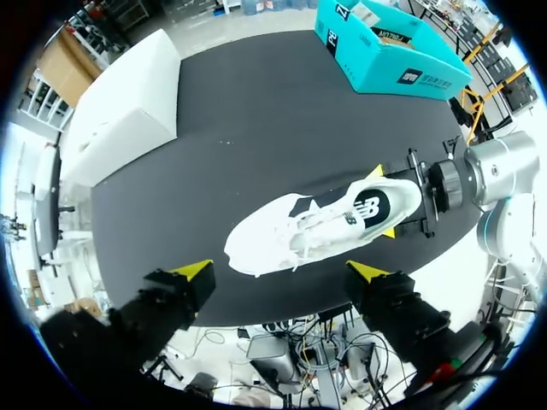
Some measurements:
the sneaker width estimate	0.087 m
